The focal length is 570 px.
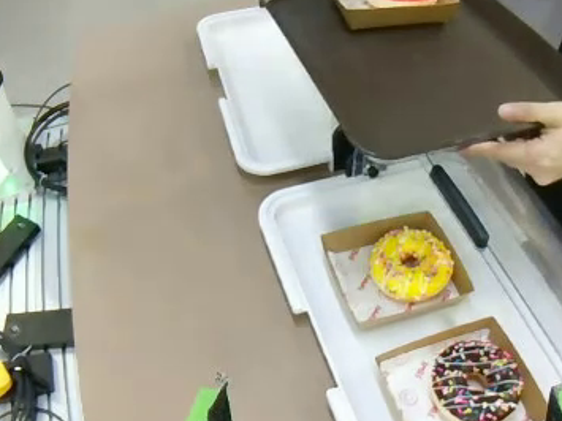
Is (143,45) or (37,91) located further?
(37,91)

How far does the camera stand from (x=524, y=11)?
9.384 feet

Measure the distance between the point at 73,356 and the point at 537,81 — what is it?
701 millimetres

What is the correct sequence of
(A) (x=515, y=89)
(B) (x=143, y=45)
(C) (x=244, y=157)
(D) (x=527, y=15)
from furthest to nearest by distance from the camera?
(D) (x=527, y=15) → (B) (x=143, y=45) → (C) (x=244, y=157) → (A) (x=515, y=89)

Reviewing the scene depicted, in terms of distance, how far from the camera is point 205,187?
2.543 feet

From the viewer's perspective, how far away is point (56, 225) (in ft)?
3.120

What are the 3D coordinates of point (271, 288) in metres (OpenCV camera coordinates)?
(-0.012, 0.090, 0.657)

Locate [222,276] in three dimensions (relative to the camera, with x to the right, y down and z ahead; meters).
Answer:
(-0.070, 0.077, 0.675)

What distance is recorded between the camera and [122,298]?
0.664 meters

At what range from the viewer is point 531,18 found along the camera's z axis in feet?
9.212

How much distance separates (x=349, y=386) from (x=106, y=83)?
692 millimetres

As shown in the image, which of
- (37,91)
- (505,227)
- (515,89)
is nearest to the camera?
(515,89)

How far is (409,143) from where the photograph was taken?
1.651ft

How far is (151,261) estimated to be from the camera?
2.289 feet

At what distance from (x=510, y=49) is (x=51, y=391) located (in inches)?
29.26

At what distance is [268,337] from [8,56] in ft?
9.392

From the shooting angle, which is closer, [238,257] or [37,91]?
[238,257]

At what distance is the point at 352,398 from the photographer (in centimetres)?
54.4

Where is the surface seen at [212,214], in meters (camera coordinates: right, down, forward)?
(-0.089, 0.005, 0.742)

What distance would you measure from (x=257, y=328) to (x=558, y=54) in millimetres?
451

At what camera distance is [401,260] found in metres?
0.634

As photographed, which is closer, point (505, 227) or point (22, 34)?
point (505, 227)

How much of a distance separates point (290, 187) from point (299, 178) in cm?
5.6
